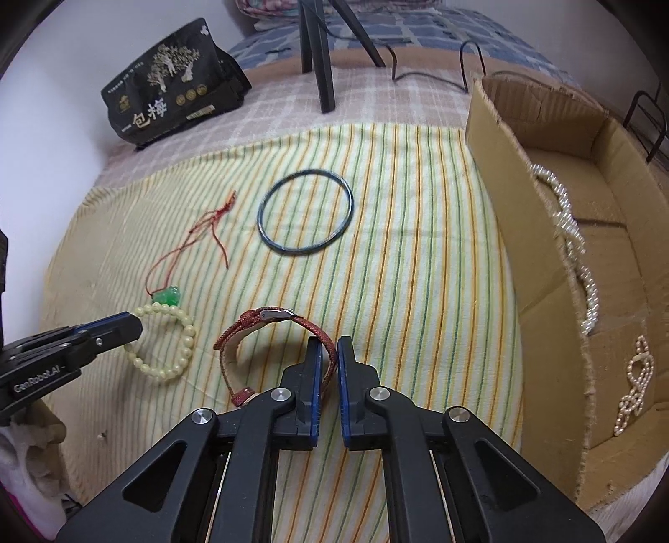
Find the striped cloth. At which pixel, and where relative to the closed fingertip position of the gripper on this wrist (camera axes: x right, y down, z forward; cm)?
(418,250), offset (5.1, -5.3, 1.6)

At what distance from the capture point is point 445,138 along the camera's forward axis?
17.4 centimetres

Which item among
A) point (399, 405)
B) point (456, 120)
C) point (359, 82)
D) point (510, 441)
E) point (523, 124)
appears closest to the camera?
point (399, 405)

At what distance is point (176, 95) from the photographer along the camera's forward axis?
0.242 meters

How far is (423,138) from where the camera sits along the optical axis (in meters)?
0.177

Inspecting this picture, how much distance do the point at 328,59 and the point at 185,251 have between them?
9.35 inches

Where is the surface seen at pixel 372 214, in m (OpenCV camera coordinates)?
(0.028, -0.041, 0.161)

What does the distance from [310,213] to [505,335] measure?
0.145 meters

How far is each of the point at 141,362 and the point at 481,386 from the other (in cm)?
23.0

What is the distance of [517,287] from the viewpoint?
0.382ft

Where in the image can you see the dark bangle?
[306,211]

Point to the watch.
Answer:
(272, 317)

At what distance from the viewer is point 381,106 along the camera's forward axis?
0.688 feet

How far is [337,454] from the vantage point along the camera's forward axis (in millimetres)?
112

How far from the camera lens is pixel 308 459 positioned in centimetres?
11.3

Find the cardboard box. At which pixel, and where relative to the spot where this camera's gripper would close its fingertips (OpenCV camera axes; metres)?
(494,138), offset (0.094, -0.117, -0.019)

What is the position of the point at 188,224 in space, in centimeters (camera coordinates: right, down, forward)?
(-12.3, -4.6, 19.8)

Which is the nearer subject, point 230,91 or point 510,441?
point 510,441

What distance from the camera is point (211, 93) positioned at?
248 mm

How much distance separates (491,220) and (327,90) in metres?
0.208

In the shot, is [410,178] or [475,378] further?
[410,178]
